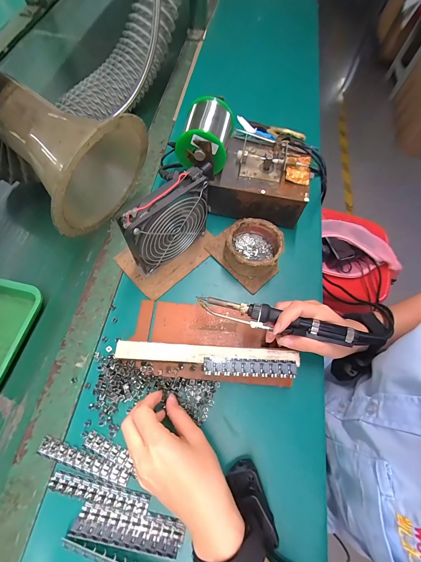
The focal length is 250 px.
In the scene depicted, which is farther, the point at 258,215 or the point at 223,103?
the point at 258,215

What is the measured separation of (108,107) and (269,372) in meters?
0.521

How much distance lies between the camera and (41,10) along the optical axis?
0.666 m

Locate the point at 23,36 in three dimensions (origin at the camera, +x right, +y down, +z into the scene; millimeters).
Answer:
(-483, -631, 653)

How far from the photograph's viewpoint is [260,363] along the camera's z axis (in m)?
0.300

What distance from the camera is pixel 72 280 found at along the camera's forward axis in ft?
1.271

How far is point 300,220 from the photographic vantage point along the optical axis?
0.414m

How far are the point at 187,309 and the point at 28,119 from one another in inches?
11.85

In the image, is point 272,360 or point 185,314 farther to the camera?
point 185,314

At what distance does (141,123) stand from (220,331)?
0.290m

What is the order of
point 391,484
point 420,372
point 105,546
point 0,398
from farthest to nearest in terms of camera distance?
1. point 0,398
2. point 105,546
3. point 420,372
4. point 391,484

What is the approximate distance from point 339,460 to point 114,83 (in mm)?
669

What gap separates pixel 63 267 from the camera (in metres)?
0.399

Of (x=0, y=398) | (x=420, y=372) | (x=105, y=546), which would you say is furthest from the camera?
(x=0, y=398)

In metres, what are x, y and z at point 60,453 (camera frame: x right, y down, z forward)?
(-0.171, 0.197, 0.288)

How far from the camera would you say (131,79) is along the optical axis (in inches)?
18.92

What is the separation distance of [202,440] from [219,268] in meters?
0.232

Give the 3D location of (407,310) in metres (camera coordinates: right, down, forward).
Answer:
(0.275, 0.042, 0.354)

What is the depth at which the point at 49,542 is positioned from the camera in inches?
10.09

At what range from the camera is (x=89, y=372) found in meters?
0.323

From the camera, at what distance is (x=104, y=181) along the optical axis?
1.287 ft

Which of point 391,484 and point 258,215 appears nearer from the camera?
point 391,484

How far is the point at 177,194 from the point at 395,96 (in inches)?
108.37
